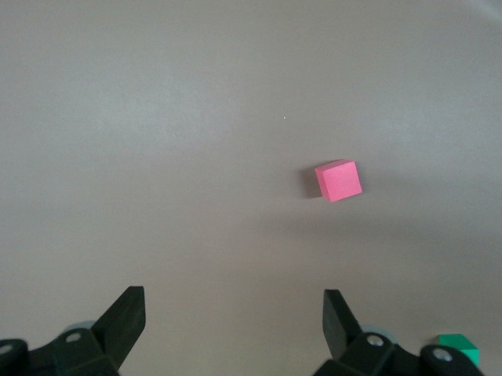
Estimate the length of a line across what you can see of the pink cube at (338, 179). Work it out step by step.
Real size ≈ 6.7 cm
Edges: (333, 162), (344, 197)
Apparent size = √((344 − 333)² + (197 − 162)²) = 37 px
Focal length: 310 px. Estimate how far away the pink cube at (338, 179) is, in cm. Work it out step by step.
Depth = focal length × real size ÷ apparent size = 310 × 6.7 ÷ 37 = 56.1 cm
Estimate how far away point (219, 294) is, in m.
0.64
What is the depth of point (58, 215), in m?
0.60
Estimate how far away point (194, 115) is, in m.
0.58
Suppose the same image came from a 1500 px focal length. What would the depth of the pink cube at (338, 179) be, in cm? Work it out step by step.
Depth = focal length × real size ÷ apparent size = 1500 × 6.7 ÷ 37 = 271.6 cm
